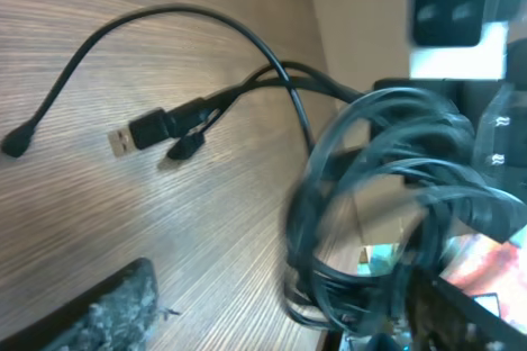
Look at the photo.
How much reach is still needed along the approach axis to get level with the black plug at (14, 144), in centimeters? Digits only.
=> 9.5
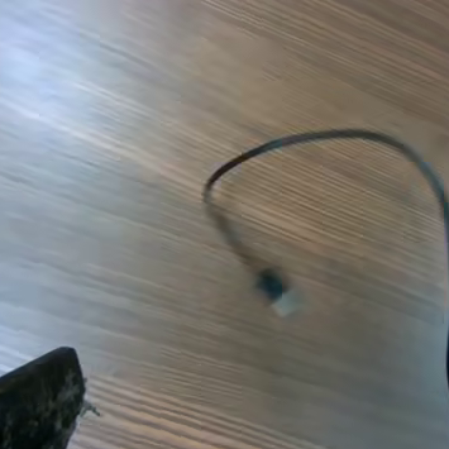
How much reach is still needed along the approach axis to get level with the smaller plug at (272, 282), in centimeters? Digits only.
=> 14.3
